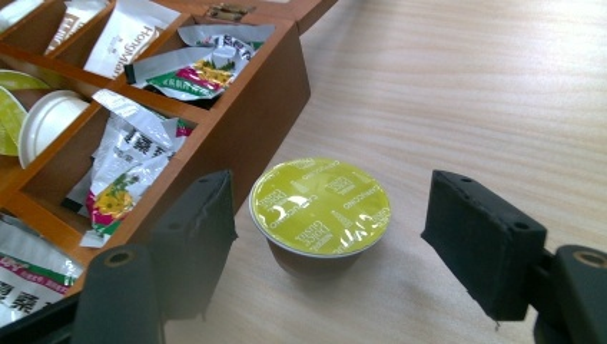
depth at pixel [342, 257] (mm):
84
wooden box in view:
Yes.
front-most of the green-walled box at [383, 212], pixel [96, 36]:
Green-walled box not visible.
